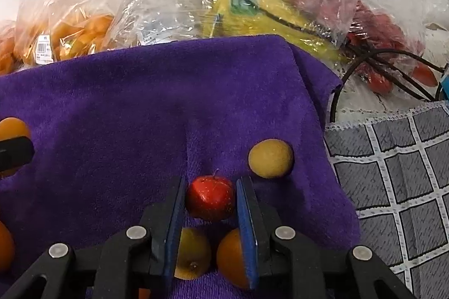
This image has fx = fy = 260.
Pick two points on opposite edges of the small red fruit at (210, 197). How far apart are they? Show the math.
Actual size ~ 2.2 cm
Edges: (208, 221), (212, 175)
Size in the image = sqrt((212 - 208)**2 + (221 - 175)**2) = 46 px
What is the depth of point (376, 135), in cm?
15.7
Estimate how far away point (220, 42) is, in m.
0.195
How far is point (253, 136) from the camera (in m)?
0.169
